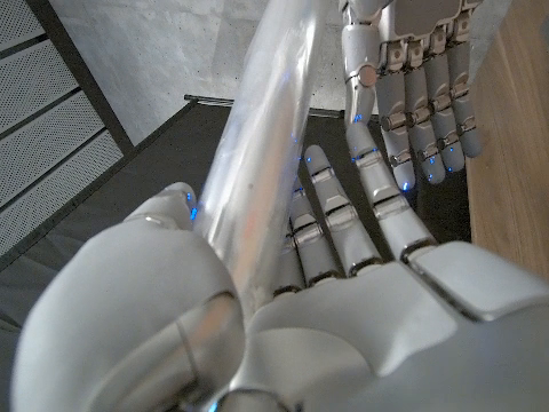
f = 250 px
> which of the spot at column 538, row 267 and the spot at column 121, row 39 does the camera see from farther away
Seen from the camera, of the spot at column 538, row 267 and the spot at column 121, row 39 the further one is the spot at column 121, row 39.
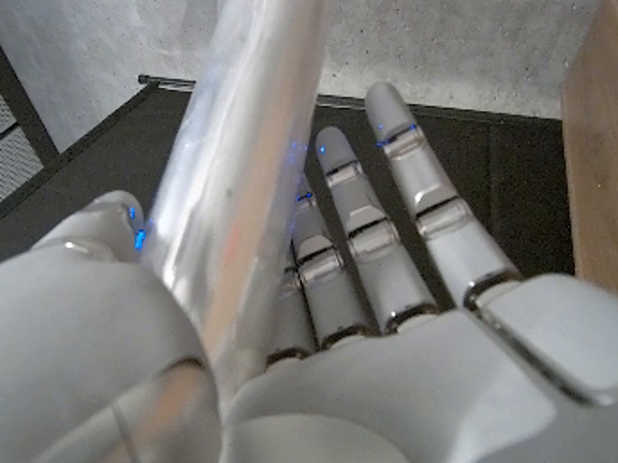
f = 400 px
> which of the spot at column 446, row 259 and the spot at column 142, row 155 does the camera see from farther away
Seen from the camera, of the spot at column 446, row 259 and the spot at column 142, row 155 the further one is the spot at column 142, row 155.
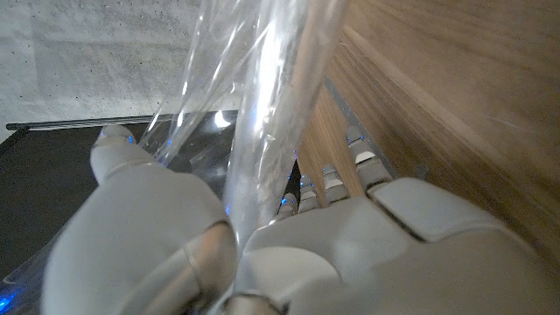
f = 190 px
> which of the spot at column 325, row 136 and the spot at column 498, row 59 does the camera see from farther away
Seen from the camera, of the spot at column 325, row 136 and the spot at column 498, row 59 the further one is the spot at column 325, row 136.
